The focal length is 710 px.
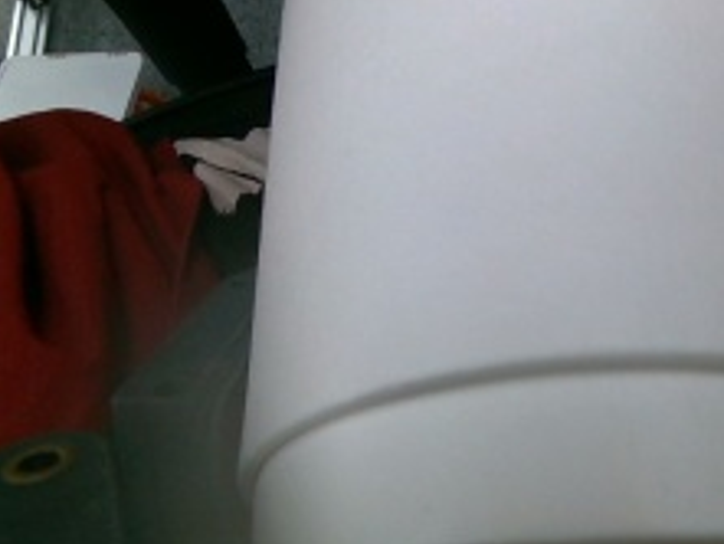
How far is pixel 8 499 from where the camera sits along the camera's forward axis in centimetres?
6.6

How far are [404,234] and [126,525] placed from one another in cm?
3.4

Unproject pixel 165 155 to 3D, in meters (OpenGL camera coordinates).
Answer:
(-0.093, 0.057, -0.366)

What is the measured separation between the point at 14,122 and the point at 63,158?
0.069m

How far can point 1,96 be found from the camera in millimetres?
1121

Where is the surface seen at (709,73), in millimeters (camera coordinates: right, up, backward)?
(31, 18, -60)

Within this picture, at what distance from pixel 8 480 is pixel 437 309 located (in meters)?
0.042

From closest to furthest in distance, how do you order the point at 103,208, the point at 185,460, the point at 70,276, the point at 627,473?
the point at 627,473, the point at 185,460, the point at 70,276, the point at 103,208

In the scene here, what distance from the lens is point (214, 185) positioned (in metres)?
0.343

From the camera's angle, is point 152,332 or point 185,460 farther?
point 152,332

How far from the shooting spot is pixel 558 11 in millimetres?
63

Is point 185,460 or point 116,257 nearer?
point 185,460

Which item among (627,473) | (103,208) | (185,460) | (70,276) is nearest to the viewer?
(627,473)

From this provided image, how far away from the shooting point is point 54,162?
32.8 cm

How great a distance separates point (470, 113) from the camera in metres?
0.062

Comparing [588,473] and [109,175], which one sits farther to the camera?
[109,175]

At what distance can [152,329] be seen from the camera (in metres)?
0.273

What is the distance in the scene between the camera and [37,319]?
258 mm

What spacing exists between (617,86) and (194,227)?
27.3 centimetres

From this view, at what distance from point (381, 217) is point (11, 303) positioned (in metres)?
0.225

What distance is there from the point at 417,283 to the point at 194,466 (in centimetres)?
3.0

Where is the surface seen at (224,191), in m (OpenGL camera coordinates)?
(-0.061, 0.037, -0.340)

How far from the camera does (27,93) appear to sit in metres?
1.101
